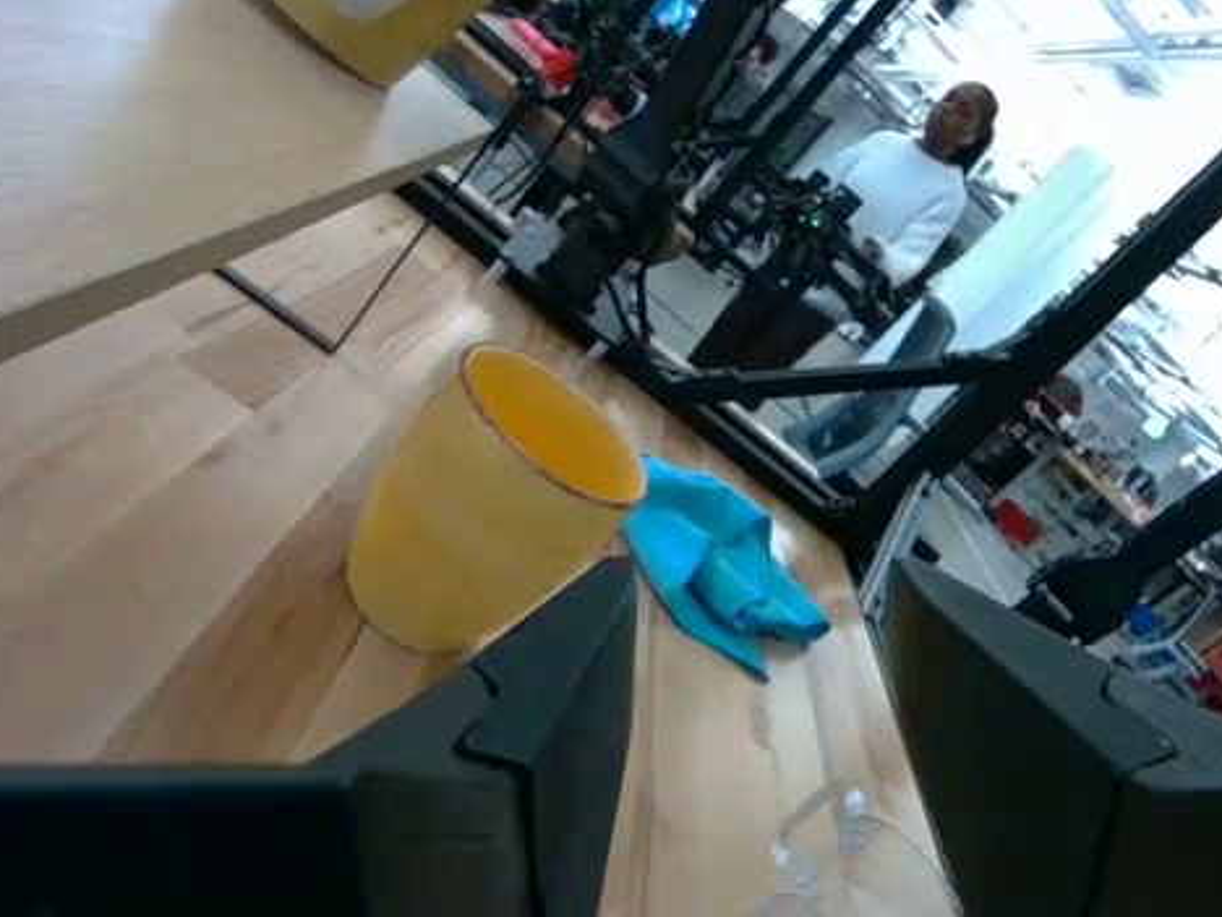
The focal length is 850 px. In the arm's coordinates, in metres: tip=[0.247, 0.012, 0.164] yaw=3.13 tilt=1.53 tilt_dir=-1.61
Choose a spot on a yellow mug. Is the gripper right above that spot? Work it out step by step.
Yellow mug: pixel (510, 487)
Going straight down, the gripper lands: below the picture
Gap right in the picture ≈ -0.016 m
Gap up in the picture ≈ 0.173 m
Picture right, in the arm's axes = (cos(yaw), sin(yaw)) = (cos(3.13), sin(3.13)) = (-1.000, 0.012)
Picture up, in the arm's axes = (-sin(yaw), cos(yaw)) = (-0.012, -1.000)
Move = gap right × picture right + gap up × picture up = -0.016 × (-1.000, 0.012) + 0.173 × (-0.012, -1.000) = (0.014, -0.173) m
Goal = tip + move = (0.247, 0.012) + (0.014, -0.173) = (0.261, -0.161) m
Length of the move = √(0.014² + (-0.173)²) = 0.174 m
Lined up (within 0.02 m)? 0.174 ≥ 0.02, so no
